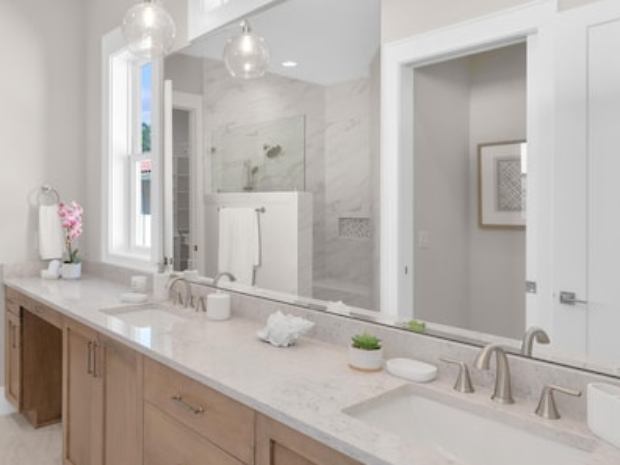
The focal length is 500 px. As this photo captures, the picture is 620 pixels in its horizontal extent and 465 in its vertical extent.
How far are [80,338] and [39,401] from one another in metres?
1.15

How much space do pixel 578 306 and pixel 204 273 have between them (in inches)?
62.3

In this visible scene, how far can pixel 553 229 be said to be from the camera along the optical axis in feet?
4.27

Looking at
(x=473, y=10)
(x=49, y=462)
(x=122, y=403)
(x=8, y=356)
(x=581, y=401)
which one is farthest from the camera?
(x=8, y=356)

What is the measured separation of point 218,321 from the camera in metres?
2.04

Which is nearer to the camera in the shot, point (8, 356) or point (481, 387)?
point (481, 387)

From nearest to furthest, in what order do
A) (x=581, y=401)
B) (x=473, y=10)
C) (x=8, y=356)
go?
(x=581, y=401)
(x=473, y=10)
(x=8, y=356)

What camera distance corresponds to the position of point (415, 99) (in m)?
1.57

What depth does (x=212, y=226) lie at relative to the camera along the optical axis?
2.31 meters

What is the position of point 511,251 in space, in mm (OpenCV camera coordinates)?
(504, 51, 1372)

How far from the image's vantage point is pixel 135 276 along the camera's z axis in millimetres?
2728

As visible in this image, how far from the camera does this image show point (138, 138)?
296 cm

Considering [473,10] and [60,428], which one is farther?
[60,428]

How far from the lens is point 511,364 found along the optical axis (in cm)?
131

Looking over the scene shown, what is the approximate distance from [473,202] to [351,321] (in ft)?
1.81

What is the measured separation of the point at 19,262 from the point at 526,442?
3.05 m

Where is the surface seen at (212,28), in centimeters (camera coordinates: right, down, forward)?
(-47, -96, 234)

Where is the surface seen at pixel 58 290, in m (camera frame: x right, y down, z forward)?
(-1.41, 0.32, 2.60)

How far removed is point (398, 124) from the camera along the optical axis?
1.60 m

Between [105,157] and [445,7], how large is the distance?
238 centimetres

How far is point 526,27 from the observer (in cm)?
133

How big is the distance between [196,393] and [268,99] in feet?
3.95

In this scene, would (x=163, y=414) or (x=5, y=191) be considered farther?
(x=5, y=191)
